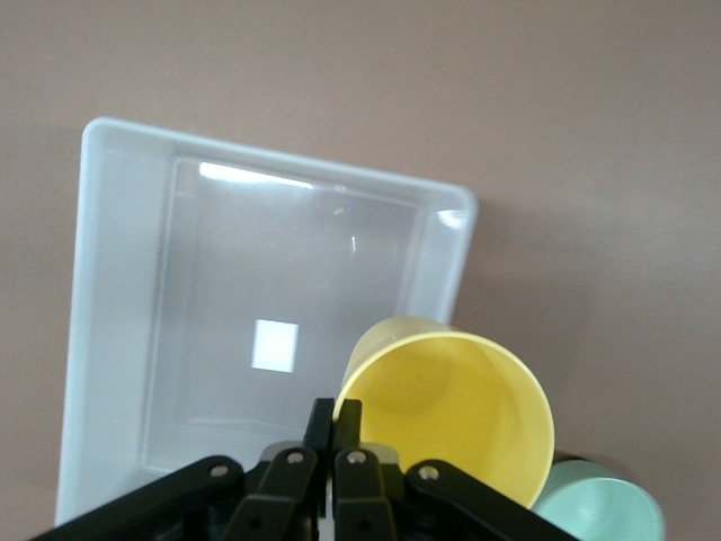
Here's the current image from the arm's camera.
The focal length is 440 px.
How far is point (432,105) from where the picture was taken? approximately 35.2 cm
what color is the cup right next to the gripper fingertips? Yellow
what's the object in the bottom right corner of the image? It's a mint green cup, partly cut off by the frame.
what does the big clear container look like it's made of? It looks like translucent plastic.
